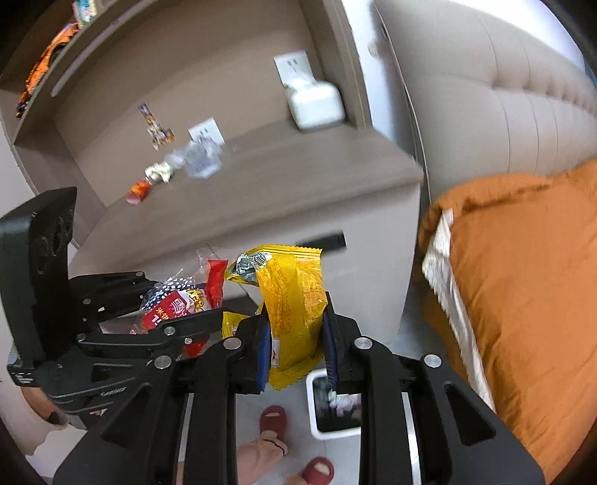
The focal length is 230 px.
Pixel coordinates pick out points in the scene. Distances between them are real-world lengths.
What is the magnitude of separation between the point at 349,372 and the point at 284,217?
24.3cm

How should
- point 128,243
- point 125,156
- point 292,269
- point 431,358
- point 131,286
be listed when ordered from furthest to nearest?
point 125,156 > point 128,243 > point 131,286 > point 292,269 > point 431,358

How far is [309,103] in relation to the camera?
0.401 m

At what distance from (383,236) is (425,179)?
0.348m

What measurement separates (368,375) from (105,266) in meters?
0.505

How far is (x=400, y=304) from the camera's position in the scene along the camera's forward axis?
52.6 centimetres

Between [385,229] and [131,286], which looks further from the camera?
[385,229]

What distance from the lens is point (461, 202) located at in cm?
43.9

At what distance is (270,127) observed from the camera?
558 mm

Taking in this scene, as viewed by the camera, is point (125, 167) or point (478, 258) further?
point (125, 167)

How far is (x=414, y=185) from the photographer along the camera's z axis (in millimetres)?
277

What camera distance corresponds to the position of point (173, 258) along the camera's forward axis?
0.317 metres

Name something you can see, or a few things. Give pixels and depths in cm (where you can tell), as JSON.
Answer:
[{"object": "white box", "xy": [315, 103], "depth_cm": 40.0}, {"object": "nightstand", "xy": [284, 175], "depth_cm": 34.2}, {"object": "yellow snack wrapper", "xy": [295, 299], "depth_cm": 10.6}, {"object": "orange cover", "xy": [522, 284]}, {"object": "white trash bin", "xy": [336, 407], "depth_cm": 66.7}]

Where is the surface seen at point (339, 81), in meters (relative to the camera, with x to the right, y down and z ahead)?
(0.086, -0.336, 0.374)

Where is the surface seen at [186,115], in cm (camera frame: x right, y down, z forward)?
(-31.5, -37.1, 52.2)

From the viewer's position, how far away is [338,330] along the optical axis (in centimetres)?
8.9

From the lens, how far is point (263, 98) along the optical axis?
520 mm

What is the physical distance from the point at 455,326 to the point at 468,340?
6.0cm
